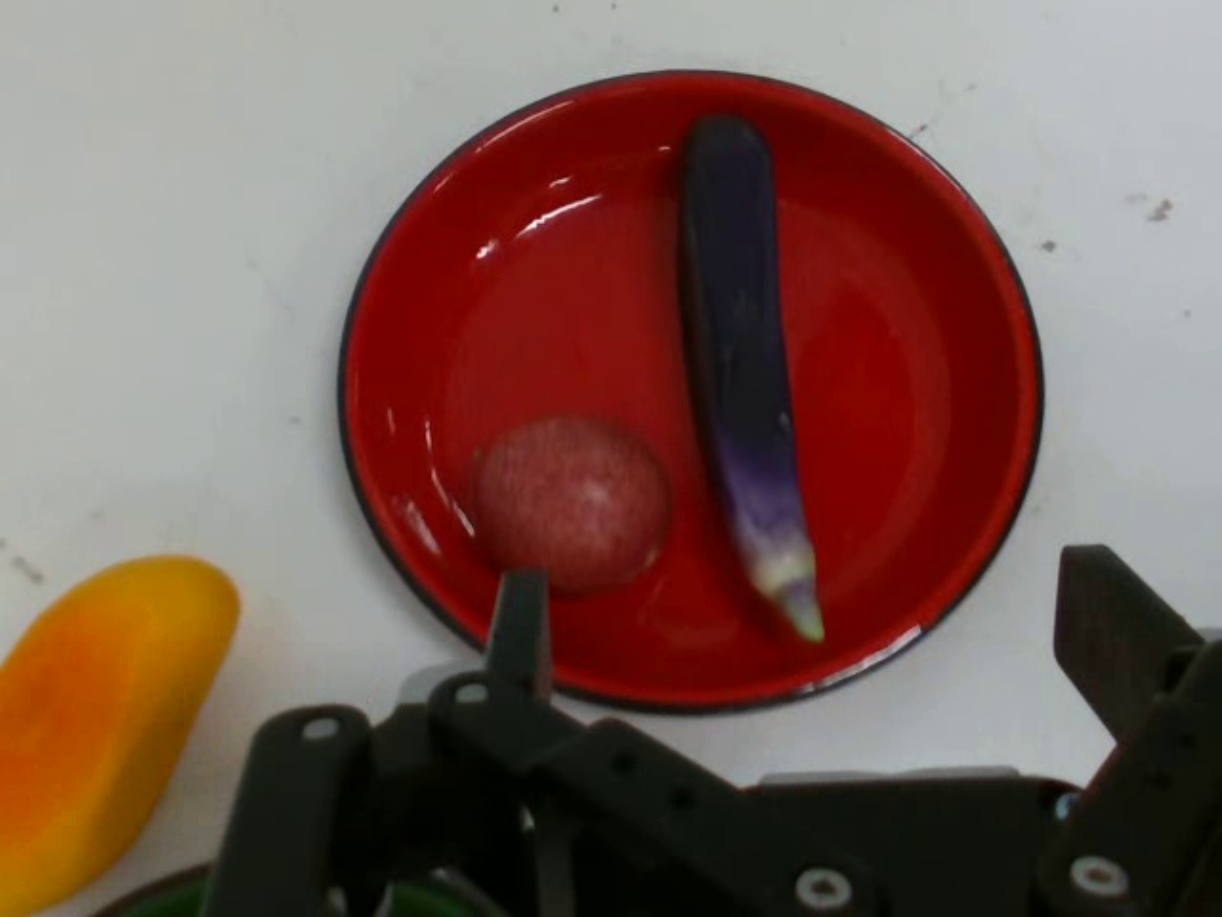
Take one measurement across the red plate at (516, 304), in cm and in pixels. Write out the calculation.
True size ≈ 23.9 cm
Edges: (340, 391), (1041, 391)
Size in pixels = 1041 - 340 = 701 px
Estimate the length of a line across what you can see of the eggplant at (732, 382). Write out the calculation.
True size ≈ 3.5 cm
Edges: (691, 387), (787, 376)
Size in pixels = √((787 - 691)² + (387 - 376)²) = 97 px
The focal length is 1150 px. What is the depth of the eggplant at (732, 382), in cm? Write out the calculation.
Distance = focal length × true size / size in pixels = 1150 × 3.5 / 97 = 41.5 cm
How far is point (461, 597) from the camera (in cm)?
37.9
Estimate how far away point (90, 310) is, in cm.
45.9
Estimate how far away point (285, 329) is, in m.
0.453
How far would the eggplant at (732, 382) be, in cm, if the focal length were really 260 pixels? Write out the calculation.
Distance = focal length × true size / size in pixels = 260 × 3.5 / 97 = 9.4 cm
